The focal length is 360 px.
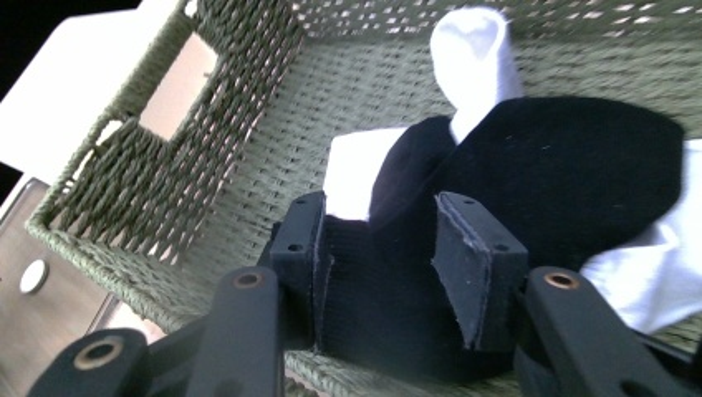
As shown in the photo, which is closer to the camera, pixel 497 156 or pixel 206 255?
pixel 497 156

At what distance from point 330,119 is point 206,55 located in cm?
11.4

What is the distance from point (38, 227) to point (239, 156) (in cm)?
15.1

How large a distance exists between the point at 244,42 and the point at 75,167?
0.158 metres

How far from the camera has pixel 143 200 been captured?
0.841 ft

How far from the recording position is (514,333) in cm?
7.2

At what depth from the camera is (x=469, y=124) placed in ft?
0.588

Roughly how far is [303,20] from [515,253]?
32.7 cm

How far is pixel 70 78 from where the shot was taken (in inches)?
17.99

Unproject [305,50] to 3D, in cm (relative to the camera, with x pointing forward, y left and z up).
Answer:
(34.6, 4.3, 14.1)

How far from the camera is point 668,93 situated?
0.199 metres

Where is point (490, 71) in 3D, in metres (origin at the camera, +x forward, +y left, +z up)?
(0.177, -0.069, 0.062)

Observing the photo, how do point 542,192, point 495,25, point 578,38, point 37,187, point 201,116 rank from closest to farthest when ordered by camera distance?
1. point 542,192
2. point 495,25
3. point 578,38
4. point 201,116
5. point 37,187

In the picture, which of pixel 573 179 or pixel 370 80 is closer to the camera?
pixel 573 179

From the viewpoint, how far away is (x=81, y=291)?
348 millimetres

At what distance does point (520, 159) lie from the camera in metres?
0.157

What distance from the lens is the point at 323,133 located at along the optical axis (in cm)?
29.4
